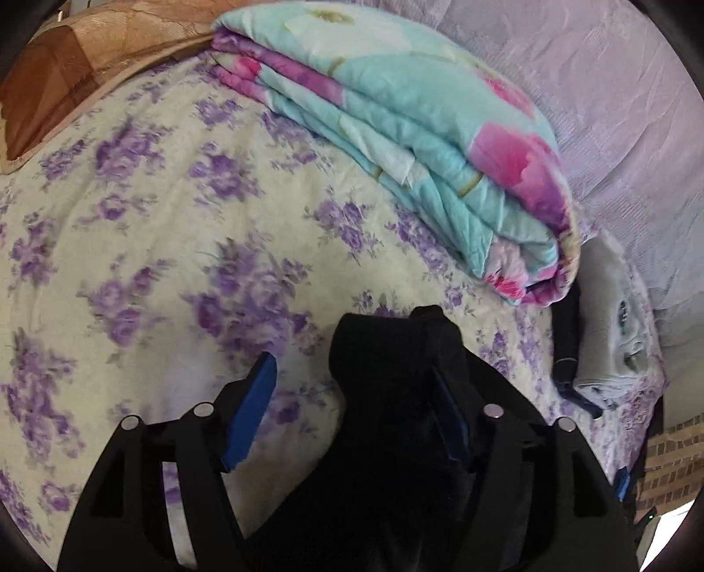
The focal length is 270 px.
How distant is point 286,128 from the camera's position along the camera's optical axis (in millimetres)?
195

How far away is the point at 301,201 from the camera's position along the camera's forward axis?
17.0cm

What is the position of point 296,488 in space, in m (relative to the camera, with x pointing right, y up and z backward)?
(-0.026, -0.098, -0.106)

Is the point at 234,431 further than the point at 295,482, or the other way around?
the point at 295,482

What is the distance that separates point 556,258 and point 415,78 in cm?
19.0

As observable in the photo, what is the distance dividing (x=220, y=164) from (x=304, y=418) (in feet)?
0.543

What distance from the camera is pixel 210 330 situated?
11.9 centimetres

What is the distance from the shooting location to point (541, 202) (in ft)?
0.532

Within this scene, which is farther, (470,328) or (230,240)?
(470,328)

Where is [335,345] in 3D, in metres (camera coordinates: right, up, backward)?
(-0.006, -0.027, -0.129)

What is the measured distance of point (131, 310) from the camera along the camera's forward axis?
0.102 meters

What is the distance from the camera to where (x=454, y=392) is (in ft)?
0.284

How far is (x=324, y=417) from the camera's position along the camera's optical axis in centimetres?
12.8

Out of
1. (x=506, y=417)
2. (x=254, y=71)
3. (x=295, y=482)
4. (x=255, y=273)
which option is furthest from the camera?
(x=254, y=71)

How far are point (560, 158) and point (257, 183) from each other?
15.23 inches

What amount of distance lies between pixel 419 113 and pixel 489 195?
83 millimetres

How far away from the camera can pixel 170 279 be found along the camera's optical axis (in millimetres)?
117

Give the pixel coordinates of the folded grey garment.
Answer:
[622,308]
